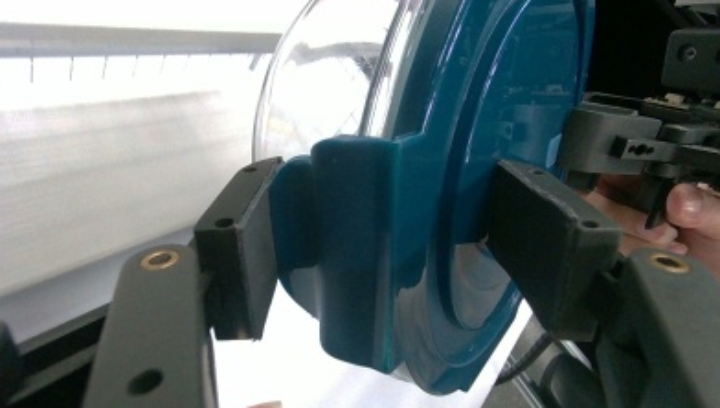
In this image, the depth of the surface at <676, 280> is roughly 6.7cm.
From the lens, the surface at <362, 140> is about 8.2cm away.
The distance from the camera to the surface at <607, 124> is 15.0cm.
